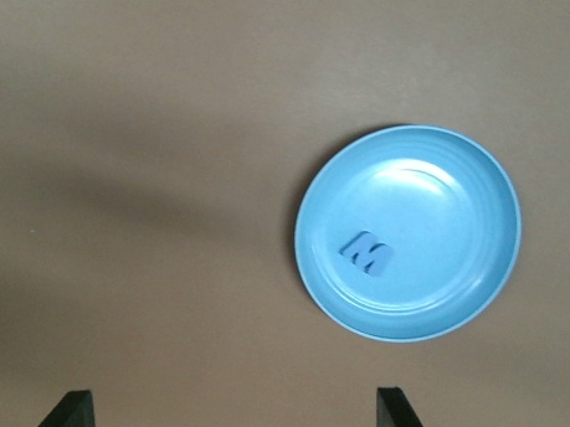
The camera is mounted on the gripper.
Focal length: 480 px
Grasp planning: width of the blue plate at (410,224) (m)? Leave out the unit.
0.195
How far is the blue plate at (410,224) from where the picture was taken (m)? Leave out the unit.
0.434
